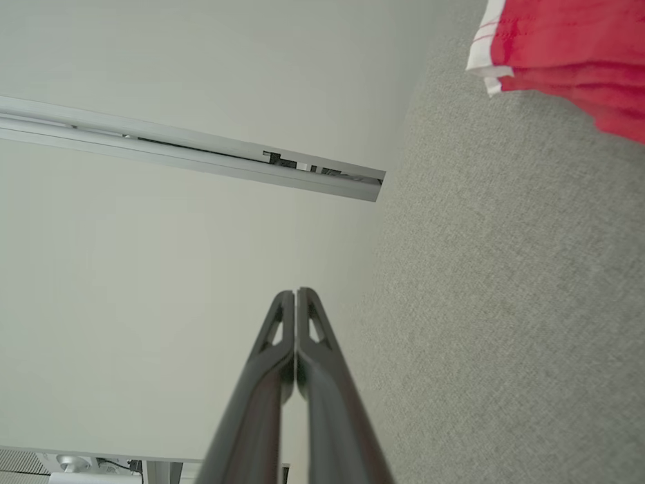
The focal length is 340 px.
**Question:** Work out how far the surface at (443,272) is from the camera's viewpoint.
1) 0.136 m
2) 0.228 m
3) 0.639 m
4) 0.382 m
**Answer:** 2

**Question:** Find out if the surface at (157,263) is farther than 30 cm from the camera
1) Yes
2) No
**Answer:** 1

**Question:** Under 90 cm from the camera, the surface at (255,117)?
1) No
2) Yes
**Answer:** 2

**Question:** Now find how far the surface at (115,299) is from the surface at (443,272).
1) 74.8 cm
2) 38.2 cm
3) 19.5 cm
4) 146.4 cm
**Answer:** 1

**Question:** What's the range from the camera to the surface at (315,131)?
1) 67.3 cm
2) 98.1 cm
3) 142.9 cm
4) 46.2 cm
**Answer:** 1

